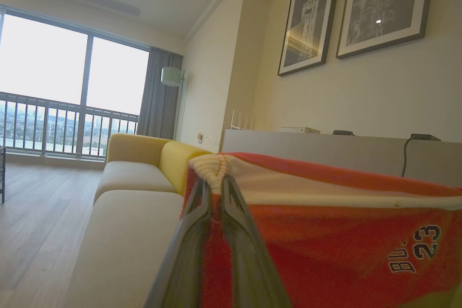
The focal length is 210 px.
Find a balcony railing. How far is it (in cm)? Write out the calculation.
Location: (42, 125)
Edge pixels: (59, 152), (67, 103)
Span in the image = √((67 - 59)² + (152 - 103)²) = 50 px
Real span ≈ 79.6 cm
Depth = focal length × real span / span in the image = 210 × 79.6 / 50 = 334.3 cm
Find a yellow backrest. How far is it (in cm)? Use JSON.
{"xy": [175, 164], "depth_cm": 199.1}
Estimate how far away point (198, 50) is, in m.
2.872
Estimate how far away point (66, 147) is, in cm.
331.5
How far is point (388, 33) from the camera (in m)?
0.971
